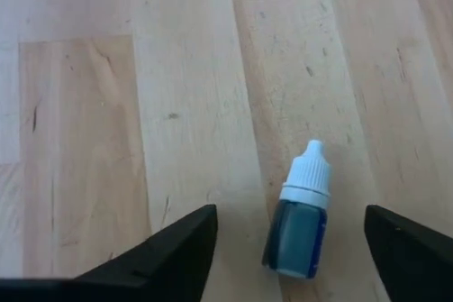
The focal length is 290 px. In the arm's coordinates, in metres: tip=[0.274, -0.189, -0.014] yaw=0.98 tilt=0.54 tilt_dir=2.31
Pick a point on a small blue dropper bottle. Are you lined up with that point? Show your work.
Small blue dropper bottle: at (298, 225)
Spot straight below the gripper: (293, 215)
Error right in the picture ≈ -0.002 m
Error up in the picture ≈ -0.003 m
Picture right, in the arm's axes = (cos(yaw), sin(yaw)) = (cos(0.98), sin(0.98)) = (0.557, 0.830)
Picture up, in the arm's axes = (-sin(yaw), cos(yaw)) = (-0.830, 0.557)
Move = error right × picture right + error up × picture up = -0.002 × (0.557, 0.830) + (-0.003) × (-0.830, 0.557) = (0.001, -0.003) m
Target = tip + move = (0.274, -0.189) + (0.001, -0.003) = (0.275, -0.192) m
Distance to move = √(0.001² + (-0.003)²) = 0.003 m
Lined up (within 0.02 m)? 0.003 < 0.02, so yes
